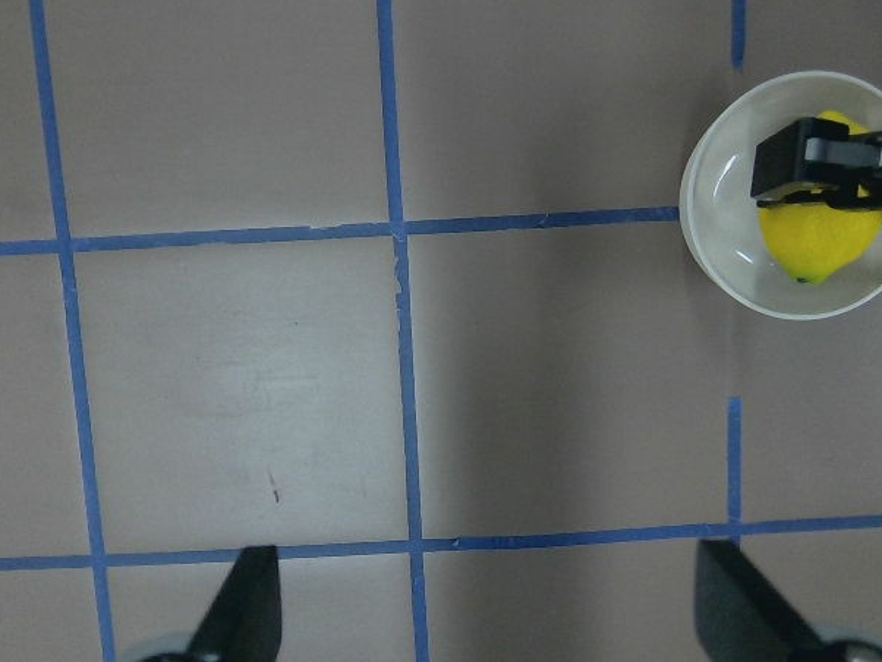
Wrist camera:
Prompt: Identify whether the end effector should move up or down in the wrist image to point at the bowl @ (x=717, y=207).
Response: up

Prompt: Along the approach axis only, how far from the fingertips to the bowl?
Response: ~33.4 centimeters

Prompt: lateral delta fingertips to the bowl
Response: 18.7 centimeters to the right

